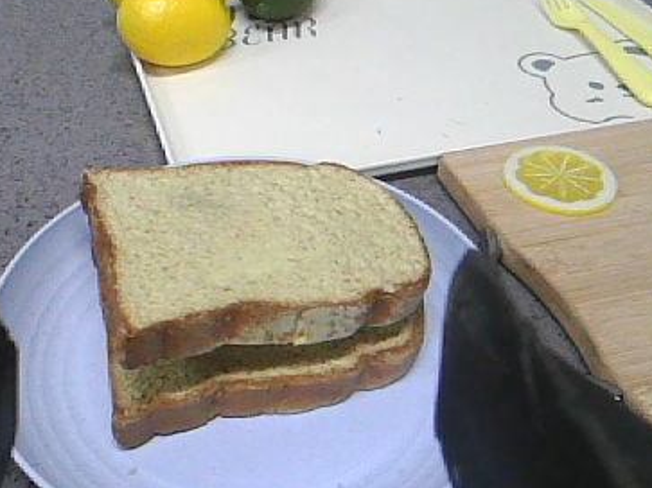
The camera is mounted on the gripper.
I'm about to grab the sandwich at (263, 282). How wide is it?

Maybe 136 mm.

